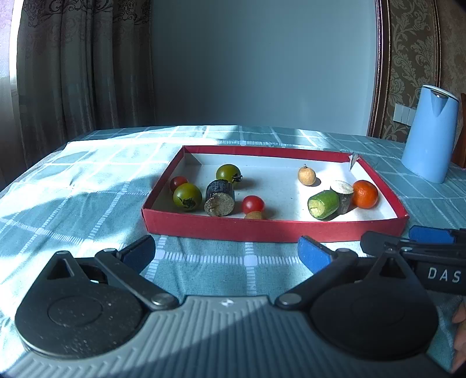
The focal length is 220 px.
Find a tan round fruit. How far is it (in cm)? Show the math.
Pixel: (306, 175)
Edge pixels: (298, 171), (315, 181)
Apparent size = √((315 - 298)² + (181 - 171)²) = 20 px
Actual size ≈ 2.9 cm
Distance from the camera = focal length × actual size / apparent size = 220 × 2.9 / 20 = 31.9 cm
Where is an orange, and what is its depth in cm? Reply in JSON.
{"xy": [365, 194], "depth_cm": 25.2}
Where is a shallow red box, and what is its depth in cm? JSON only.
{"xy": [274, 228], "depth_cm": 20.1}
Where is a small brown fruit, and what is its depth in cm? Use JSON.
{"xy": [253, 215], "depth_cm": 21.7}
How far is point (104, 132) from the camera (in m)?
0.589
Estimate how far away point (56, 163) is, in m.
0.388
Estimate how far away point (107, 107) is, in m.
0.853
